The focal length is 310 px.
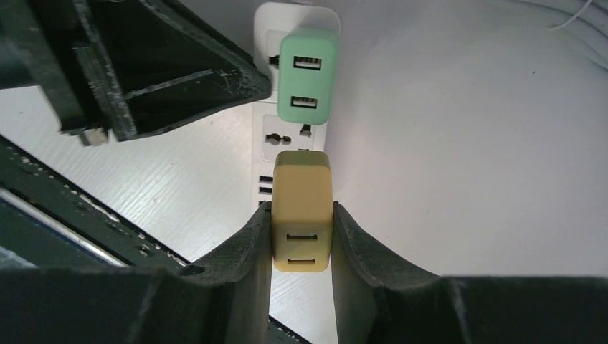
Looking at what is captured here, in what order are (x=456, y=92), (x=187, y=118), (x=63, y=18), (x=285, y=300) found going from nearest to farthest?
(x=63, y=18) → (x=187, y=118) → (x=456, y=92) → (x=285, y=300)

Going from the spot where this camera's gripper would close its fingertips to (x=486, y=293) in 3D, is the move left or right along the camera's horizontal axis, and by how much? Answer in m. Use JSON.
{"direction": "right", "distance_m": 0.021}

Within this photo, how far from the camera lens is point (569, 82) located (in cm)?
20.4

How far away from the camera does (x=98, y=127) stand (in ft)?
0.446

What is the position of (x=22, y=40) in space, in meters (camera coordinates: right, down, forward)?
(-0.103, -0.048, 0.111)

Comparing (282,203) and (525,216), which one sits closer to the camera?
(282,203)

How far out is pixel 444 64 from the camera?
0.204 metres

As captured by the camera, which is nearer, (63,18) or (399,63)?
(63,18)

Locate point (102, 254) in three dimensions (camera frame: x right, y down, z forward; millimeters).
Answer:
(-203, 82, 305)

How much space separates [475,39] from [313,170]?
145mm

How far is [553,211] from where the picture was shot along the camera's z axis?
25.4cm

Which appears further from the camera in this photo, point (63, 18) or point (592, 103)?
point (592, 103)

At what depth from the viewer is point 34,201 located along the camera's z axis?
28.0cm

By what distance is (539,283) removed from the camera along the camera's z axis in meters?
0.033

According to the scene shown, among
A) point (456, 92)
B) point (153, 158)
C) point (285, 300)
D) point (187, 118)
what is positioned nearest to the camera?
point (187, 118)

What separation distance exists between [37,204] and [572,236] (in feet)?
1.571

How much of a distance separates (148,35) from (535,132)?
0.254 metres

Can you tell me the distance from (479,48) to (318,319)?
29.8cm

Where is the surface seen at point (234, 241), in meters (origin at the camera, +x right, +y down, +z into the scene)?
(-0.022, 0.021, 0.095)

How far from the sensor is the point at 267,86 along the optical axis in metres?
0.181

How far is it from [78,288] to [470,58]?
23.1 cm

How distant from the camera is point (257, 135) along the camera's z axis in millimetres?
205

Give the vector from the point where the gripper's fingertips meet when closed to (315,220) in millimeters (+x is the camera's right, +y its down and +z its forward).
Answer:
(5, 2, -29)

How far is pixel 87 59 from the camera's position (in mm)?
123

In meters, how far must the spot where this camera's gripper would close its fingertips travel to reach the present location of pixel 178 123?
0.079

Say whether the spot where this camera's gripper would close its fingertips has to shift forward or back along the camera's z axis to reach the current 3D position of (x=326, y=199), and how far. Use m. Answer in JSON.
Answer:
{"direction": "back", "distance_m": 0.021}

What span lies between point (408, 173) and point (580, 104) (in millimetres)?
123
